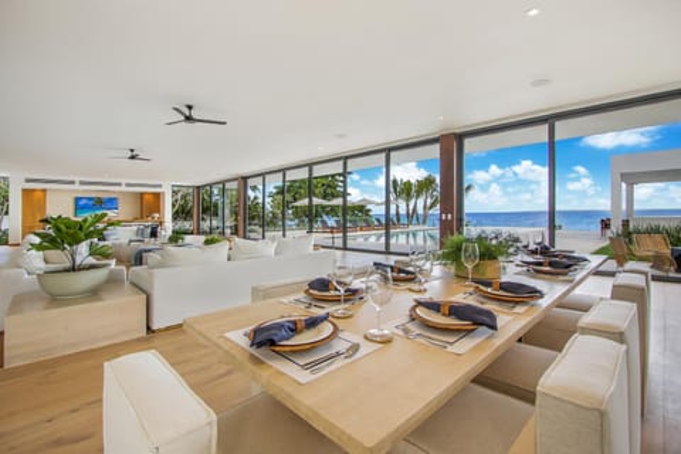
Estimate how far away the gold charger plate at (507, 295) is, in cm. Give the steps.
Endpoints: (473, 288), (541, 298)
Real size ≈ 28.9 cm
Size in pixels = sqrt((541 - 473)^2 + (298 - 288)^2) = 69 px
Focal length ≈ 320 px
Distance from the camera = focal length * real size / size in pixels = 320 * 28.9 / 69 = 134.0 cm
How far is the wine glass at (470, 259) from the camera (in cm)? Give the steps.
Endpoints: (470, 240), (470, 282)
Real size ≈ 21.0 cm
Size in pixels = 282 - 240 = 42 px
Distance from the camera = focal length * real size / size in pixels = 320 * 21.0 / 42 = 160.0 cm
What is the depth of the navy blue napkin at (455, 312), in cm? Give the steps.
Endpoints: (414, 300), (497, 321)
Real size ≈ 28.5 cm
Size in pixels = sqrt((497 - 414)^2 + (321 - 300)^2) = 86 px
Distance from the camera = focal length * real size / size in pixels = 320 * 28.5 / 86 = 106.0 cm
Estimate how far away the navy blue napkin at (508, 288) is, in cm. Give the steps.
Endpoints: (473, 282), (542, 291)
Real size ≈ 30.4 cm
Size in pixels = sqrt((542 - 473)^2 + (291 - 282)^2) = 70 px
Distance from the camera = focal length * real size / size in pixels = 320 * 30.4 / 70 = 139.0 cm
